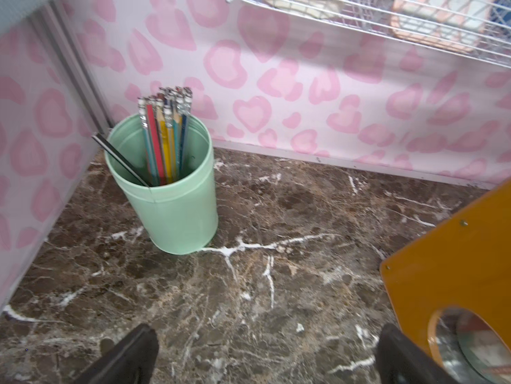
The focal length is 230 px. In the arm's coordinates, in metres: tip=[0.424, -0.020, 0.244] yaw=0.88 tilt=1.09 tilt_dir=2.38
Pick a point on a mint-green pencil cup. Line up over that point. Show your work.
Mint-green pencil cup: at (171, 200)
Spot straight below the gripper: (240, 365)
Error right in the image ≈ -0.080 m
Error up in the image ≈ 0.120 m
Image right, in the arm's axes = (cos(yaw), sin(yaw)) = (cos(0.88), sin(0.88)) = (0.637, 0.771)
Image up, in the arm's axes = (-sin(yaw), cos(yaw)) = (-0.771, 0.637)
Move = error right * image right + error up * image up = -0.080 * (0.637, 0.771) + 0.120 * (-0.771, 0.637) = (-0.143, 0.015) m
Target = tip + move = (0.424, -0.020) + (-0.143, 0.015) = (0.281, -0.005) m
Distance to move = sqrt((-0.143)^2 + 0.015^2) = 0.144 m
Lined up to begin with (within 0.02 m)? 0.144 >= 0.02, so no
